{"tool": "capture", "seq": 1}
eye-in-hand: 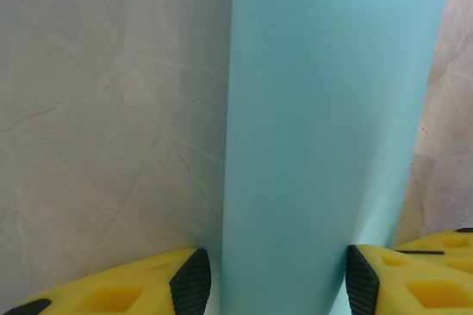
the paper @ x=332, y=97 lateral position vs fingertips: 15 millimetres right
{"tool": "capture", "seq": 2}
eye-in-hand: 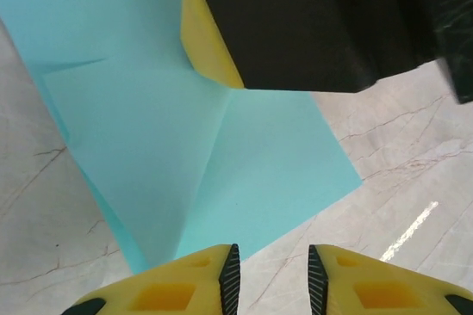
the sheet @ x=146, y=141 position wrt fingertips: 46 millimetres left; 15 millimetres up; 42 millimetres forward
